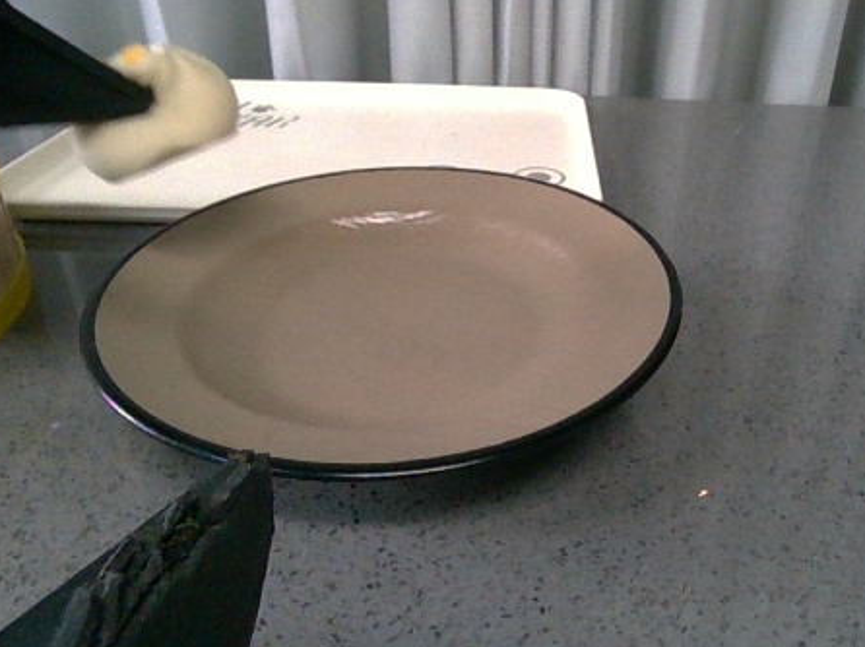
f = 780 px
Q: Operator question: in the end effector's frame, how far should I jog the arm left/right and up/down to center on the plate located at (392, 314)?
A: left by 60 millimeters and down by 111 millimeters
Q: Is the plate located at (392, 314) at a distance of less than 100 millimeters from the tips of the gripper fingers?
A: no
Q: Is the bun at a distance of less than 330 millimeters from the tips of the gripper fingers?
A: yes
